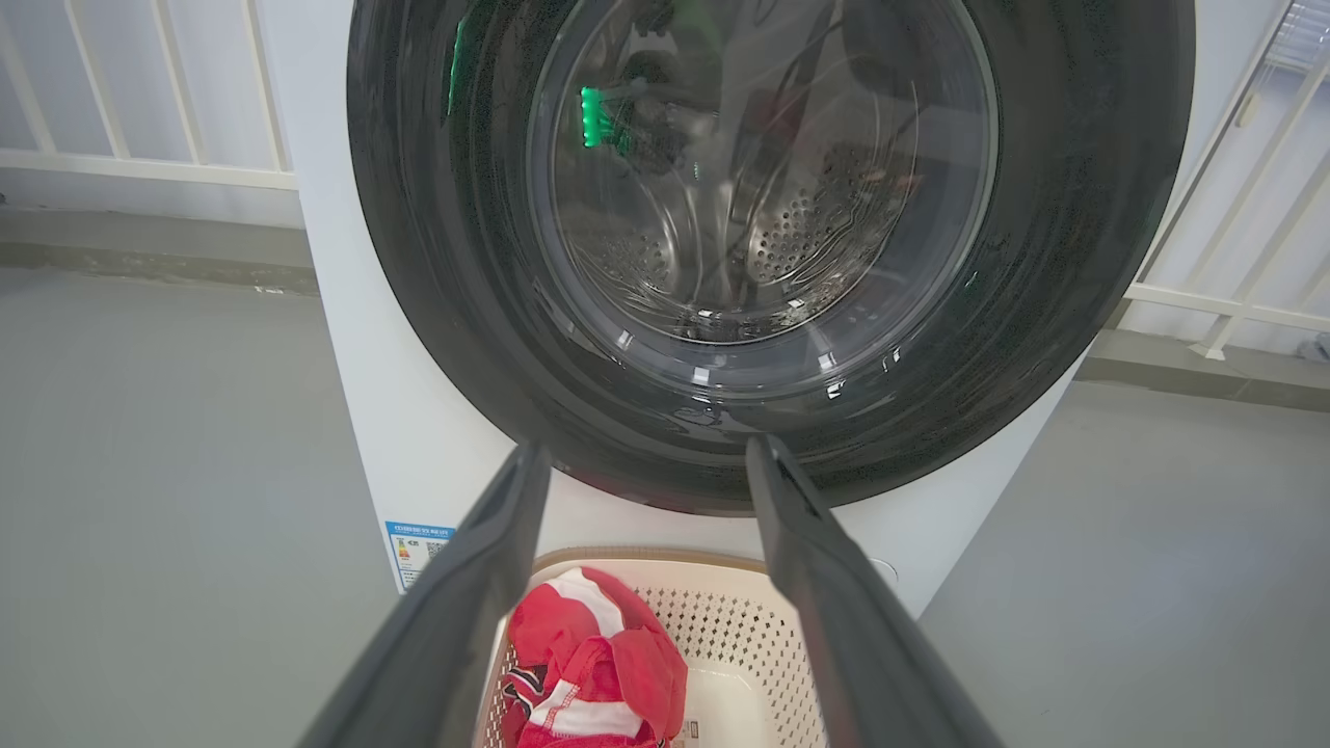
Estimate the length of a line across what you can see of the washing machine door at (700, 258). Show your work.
Real size ≈ 44.5 cm
Edge pixels: (377, 258), (1143, 258)
Size in pixels = 1143 - 377 = 766 px
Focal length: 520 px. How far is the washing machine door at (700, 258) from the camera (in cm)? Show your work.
Depth = focal length · real size / size in pixels = 520 · 44.5 / 766 = 30.2 cm
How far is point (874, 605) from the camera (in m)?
0.07
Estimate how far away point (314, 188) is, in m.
0.32
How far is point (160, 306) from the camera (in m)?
0.96
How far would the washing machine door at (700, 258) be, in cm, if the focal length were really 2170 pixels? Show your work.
Depth = focal length · real size / size in pixels = 2170 · 44.5 / 766 = 126.1 cm
